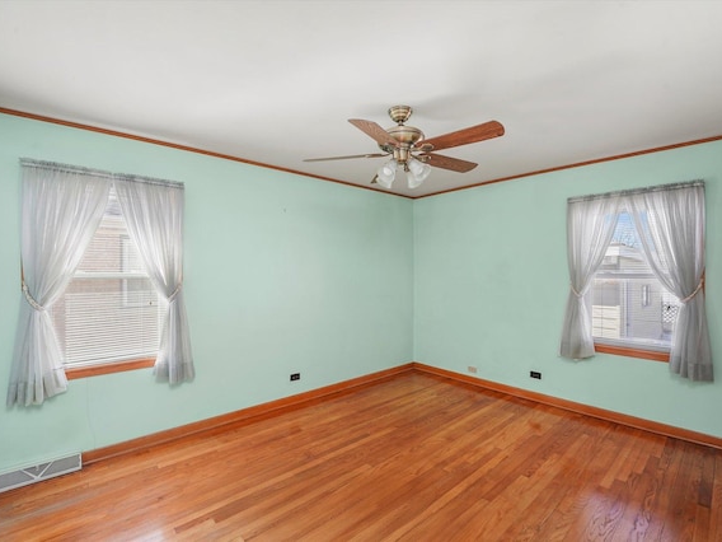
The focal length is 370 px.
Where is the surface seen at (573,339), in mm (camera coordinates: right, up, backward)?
(2137, -682, -3664)

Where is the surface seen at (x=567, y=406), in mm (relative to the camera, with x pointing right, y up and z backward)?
(2161, -1414, -3820)

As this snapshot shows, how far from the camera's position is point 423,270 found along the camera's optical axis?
17.3ft

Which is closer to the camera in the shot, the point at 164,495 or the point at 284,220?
the point at 164,495

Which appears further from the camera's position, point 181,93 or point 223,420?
point 223,420

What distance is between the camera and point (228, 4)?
1546mm

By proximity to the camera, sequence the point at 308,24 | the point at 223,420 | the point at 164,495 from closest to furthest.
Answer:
the point at 308,24 < the point at 164,495 < the point at 223,420

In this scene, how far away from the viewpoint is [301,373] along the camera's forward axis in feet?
13.6

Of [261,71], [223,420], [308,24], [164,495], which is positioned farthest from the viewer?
[223,420]

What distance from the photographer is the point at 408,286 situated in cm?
535

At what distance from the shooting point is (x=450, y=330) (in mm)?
4944

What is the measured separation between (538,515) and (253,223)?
130 inches

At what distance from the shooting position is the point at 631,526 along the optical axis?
210 cm

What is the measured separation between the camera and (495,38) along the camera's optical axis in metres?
1.74

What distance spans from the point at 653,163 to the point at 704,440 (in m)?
2.40

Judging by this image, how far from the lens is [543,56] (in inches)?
73.7

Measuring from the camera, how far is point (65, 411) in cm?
278

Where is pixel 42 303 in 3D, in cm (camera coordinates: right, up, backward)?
(-221, -23, -264)

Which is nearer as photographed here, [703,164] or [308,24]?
[308,24]

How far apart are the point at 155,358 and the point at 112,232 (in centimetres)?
109

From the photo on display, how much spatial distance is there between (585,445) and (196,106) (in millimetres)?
3954

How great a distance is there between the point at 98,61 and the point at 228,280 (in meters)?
2.00

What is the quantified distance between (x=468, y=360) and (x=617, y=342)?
1689mm
